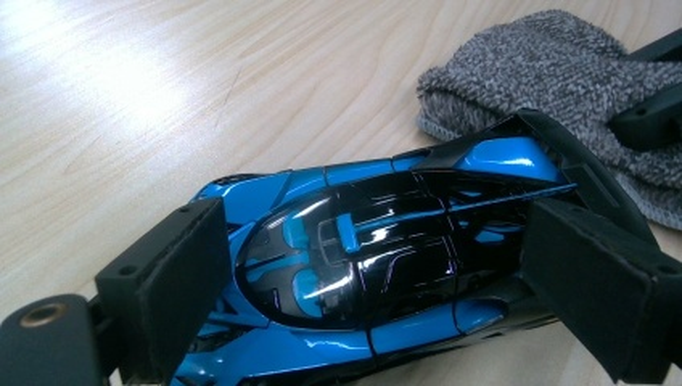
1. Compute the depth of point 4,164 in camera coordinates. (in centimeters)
I'd say 14.3 cm.
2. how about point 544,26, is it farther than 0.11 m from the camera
Yes
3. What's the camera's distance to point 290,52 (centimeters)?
Point 290,52 sits about 19.4 cm away.
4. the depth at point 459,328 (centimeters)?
The camera is 9.3 cm from point 459,328.
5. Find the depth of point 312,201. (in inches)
That's 4.3 in.
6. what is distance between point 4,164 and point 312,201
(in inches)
Roughly 5.3 in in a straight line.
